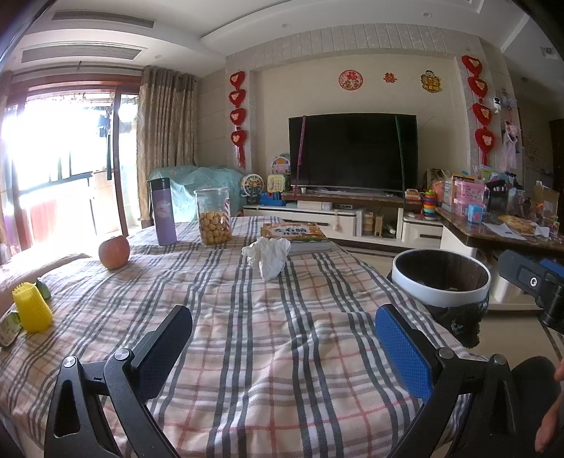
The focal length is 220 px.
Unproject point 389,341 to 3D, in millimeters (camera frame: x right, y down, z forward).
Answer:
(47, 49, 81)

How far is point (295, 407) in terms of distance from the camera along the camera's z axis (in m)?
0.149

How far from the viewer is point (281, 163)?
2.340 meters

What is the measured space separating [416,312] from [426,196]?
1648 mm

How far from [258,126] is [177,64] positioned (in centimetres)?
145.9

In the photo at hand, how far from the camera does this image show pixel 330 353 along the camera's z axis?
0.215 metres

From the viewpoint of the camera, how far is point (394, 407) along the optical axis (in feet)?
0.433

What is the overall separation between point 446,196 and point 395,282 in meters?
1.250

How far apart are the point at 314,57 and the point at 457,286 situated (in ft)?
8.143

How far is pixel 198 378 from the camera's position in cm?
18.0

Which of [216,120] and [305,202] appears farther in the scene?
[216,120]

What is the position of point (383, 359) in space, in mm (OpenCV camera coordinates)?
(110, 139, 194)

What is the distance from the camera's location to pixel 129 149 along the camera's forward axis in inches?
84.28

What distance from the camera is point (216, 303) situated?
12.36 inches

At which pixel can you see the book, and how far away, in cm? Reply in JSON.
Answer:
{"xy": [295, 233], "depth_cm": 56.6}

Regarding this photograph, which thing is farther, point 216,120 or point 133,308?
point 216,120

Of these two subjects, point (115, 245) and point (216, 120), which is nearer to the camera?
point (115, 245)

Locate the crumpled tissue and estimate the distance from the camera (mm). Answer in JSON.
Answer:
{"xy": [268, 261], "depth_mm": 385}

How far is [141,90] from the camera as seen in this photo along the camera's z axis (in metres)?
1.885

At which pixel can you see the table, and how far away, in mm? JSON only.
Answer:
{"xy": [266, 357], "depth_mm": 215}
